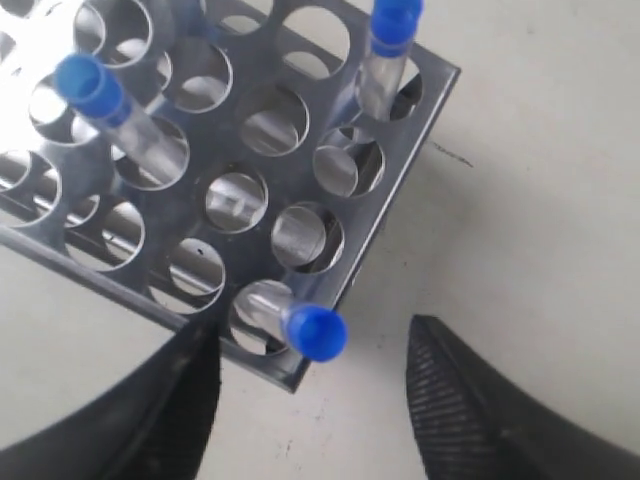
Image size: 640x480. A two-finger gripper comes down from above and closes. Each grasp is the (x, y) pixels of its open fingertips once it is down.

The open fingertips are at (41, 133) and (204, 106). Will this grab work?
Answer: Yes

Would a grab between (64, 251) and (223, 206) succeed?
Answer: No

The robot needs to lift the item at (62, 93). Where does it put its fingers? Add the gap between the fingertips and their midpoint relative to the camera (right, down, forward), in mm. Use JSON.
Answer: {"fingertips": [[63, 145], [185, 96]], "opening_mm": 34, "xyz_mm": [-52, -27, 134]}

